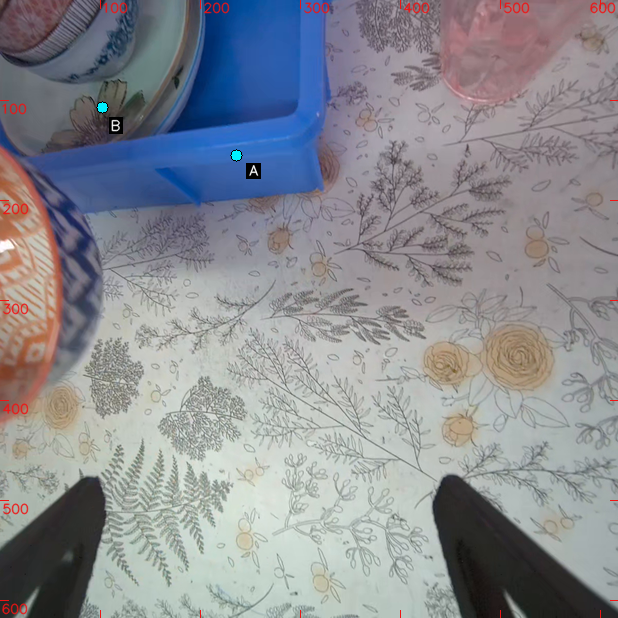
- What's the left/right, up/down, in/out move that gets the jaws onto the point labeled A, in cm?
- Left 1.5 cm; up 6.9 cm; forward 13.8 cm
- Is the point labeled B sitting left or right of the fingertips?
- Left
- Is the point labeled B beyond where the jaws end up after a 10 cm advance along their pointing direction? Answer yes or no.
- Yes
